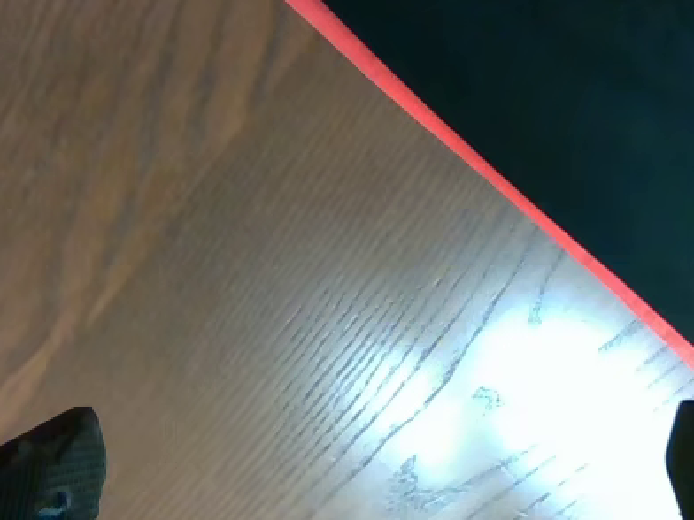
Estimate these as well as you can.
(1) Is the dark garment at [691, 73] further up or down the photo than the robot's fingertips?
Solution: Up.
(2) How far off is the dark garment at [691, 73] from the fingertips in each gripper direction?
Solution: 14.1 centimeters to the right, 3.3 centimeters up, 19.9 centimeters forward.
